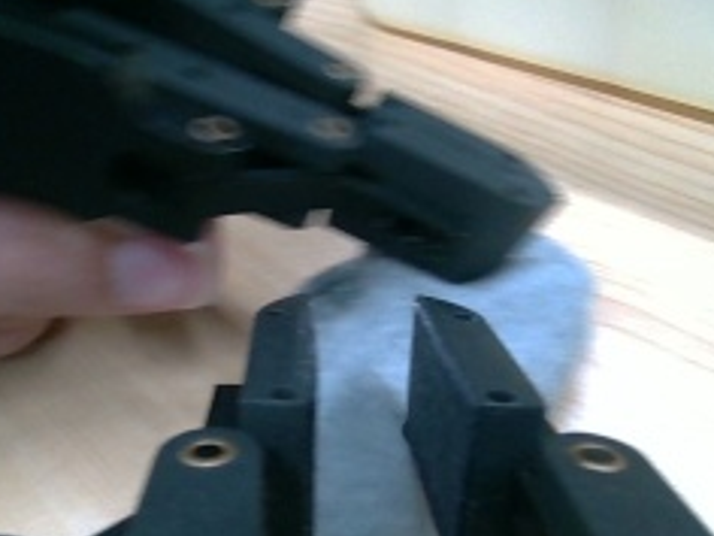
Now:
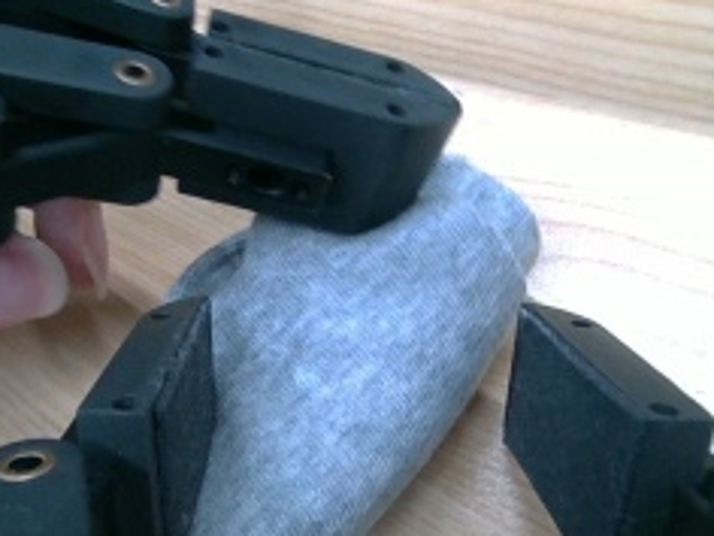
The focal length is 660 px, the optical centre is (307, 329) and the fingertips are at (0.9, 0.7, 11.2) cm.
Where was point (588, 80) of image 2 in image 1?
[617, 180]
